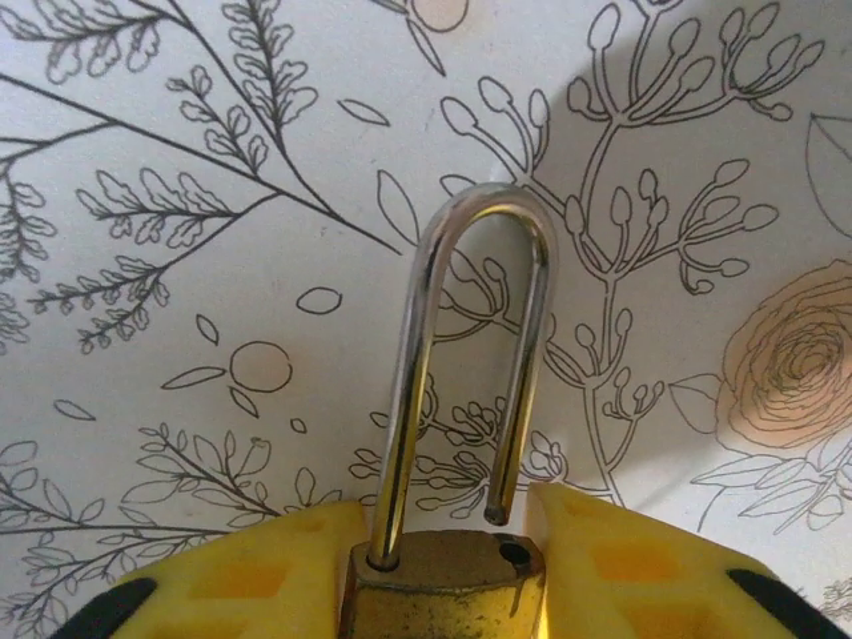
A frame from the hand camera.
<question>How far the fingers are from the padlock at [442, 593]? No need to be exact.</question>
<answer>roughly 2 centimeters</answer>
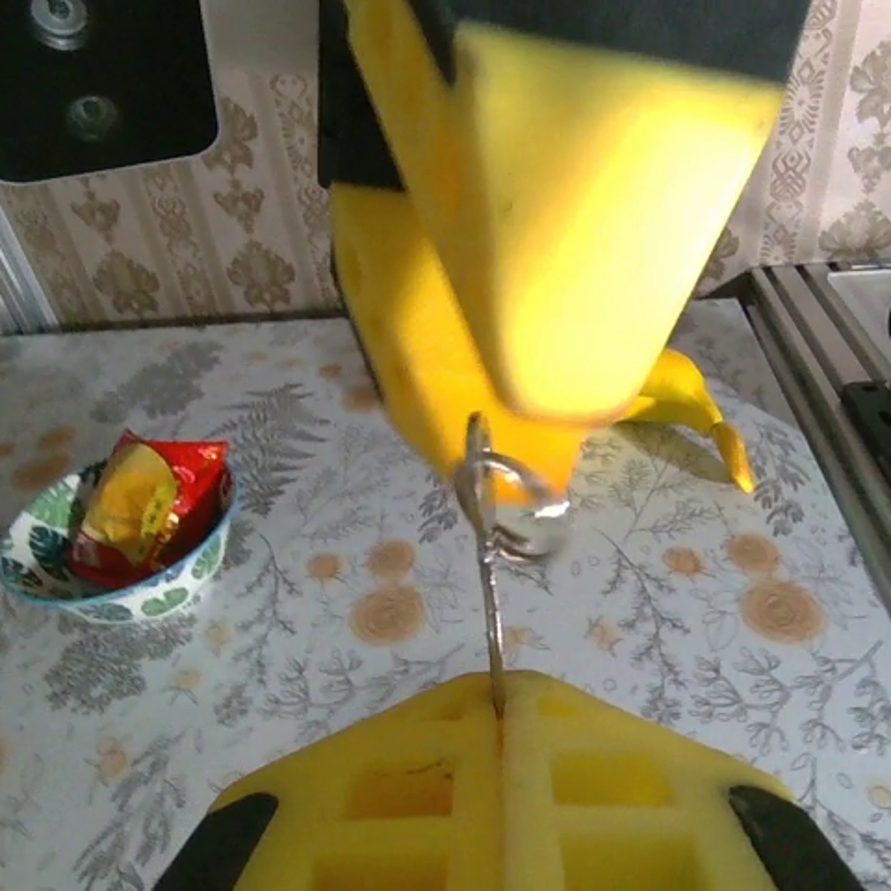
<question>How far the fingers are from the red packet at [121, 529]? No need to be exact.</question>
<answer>roughly 35 centimeters</answer>
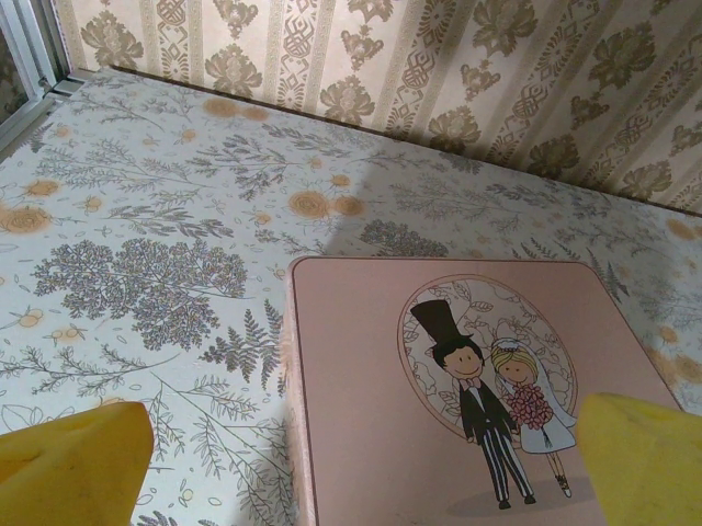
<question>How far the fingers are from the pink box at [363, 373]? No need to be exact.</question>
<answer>roughly 14 centimeters</answer>
